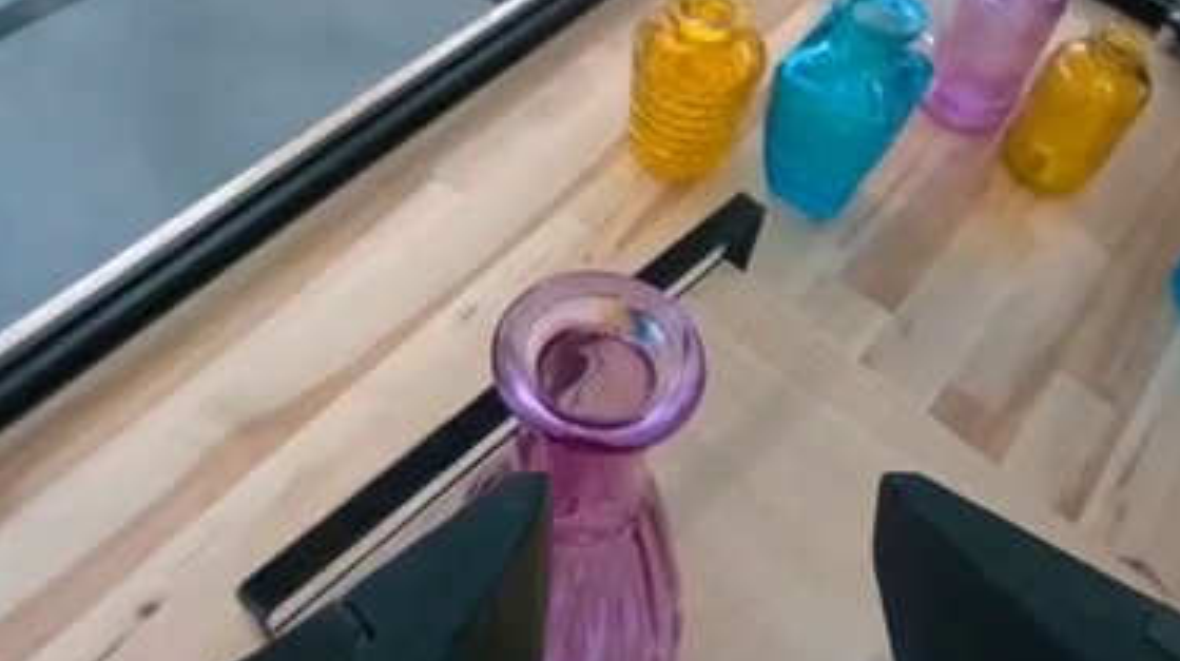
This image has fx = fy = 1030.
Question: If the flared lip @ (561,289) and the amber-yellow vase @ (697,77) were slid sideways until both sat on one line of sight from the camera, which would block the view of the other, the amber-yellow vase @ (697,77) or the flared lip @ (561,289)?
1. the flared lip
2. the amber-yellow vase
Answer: 1

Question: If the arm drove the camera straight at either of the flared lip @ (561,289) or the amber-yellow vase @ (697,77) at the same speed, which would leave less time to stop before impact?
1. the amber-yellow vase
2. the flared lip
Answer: 2

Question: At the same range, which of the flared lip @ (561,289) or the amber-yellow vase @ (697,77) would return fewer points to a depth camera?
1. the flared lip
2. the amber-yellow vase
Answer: 1

